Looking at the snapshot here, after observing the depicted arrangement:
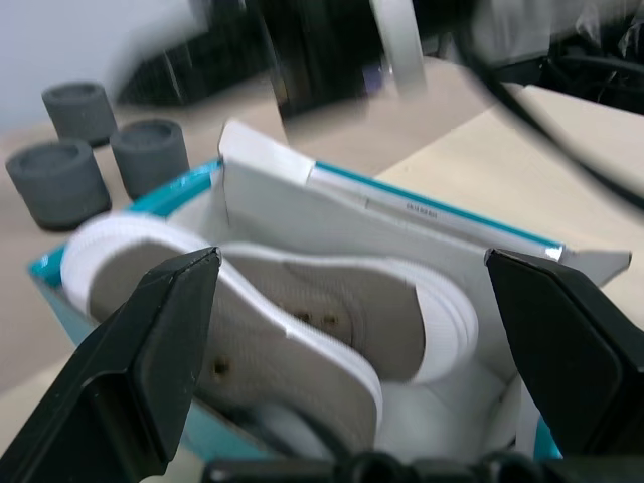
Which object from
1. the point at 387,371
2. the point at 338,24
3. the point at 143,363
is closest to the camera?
the point at 143,363

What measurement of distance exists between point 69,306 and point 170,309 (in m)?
0.113

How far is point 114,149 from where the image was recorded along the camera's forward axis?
335mm

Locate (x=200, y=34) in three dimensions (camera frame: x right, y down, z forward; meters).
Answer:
(-0.043, -0.075, 0.140)

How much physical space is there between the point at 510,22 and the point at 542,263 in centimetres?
9.6

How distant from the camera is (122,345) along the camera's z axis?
2.45 inches

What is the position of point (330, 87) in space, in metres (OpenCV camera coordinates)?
(0.004, -0.057, 0.144)

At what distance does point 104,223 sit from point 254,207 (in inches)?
3.56

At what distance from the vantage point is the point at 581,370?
0.223 ft

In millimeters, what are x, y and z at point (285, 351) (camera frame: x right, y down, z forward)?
(-14, 45, 162)

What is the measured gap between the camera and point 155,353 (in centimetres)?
6.5

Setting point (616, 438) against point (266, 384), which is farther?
point (266, 384)

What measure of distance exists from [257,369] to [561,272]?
0.126 m

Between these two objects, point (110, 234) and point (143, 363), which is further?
point (110, 234)

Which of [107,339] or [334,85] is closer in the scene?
[107,339]

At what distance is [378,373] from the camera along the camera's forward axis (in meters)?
0.195

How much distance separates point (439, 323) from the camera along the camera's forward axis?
176 millimetres

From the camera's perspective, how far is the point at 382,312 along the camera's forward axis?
18.6cm

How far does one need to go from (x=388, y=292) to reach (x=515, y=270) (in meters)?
0.094

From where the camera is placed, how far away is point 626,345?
6.2 centimetres

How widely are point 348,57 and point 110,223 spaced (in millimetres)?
121

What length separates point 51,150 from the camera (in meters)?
0.327

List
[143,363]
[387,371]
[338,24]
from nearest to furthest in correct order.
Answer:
1. [143,363]
2. [338,24]
3. [387,371]
